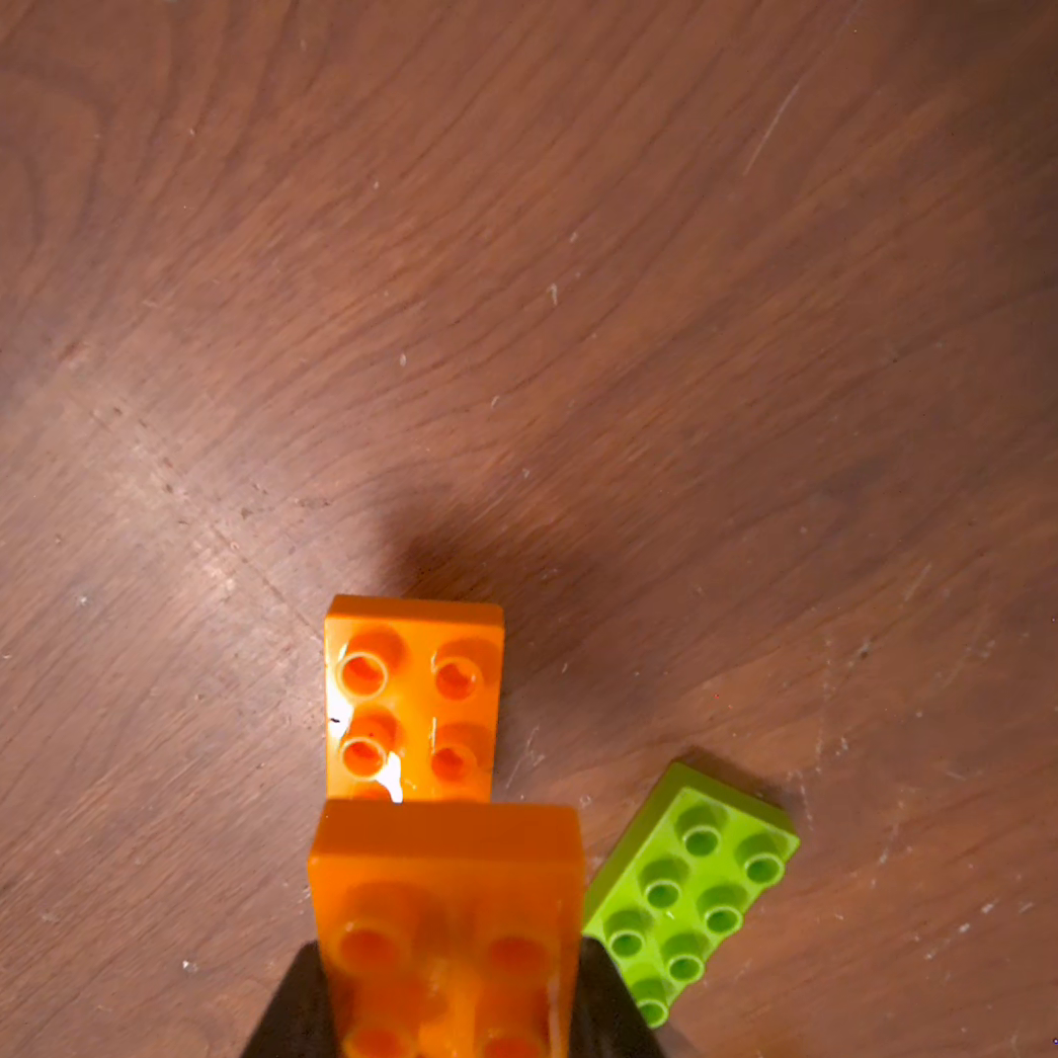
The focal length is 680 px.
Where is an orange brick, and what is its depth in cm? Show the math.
Pixel: (414, 655)
Edges: (326, 695), (497, 703)
Size in pixels = sqrt((497 - 326)**2 + (703 - 695)**2) = 171 px
Actual size ~ 3.2 cm
Depth = focal length * actual size / size in pixels = 680 * 3.2 / 171 = 12.7 cm
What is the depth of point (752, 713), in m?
0.155
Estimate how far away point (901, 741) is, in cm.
15.7
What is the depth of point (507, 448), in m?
0.136
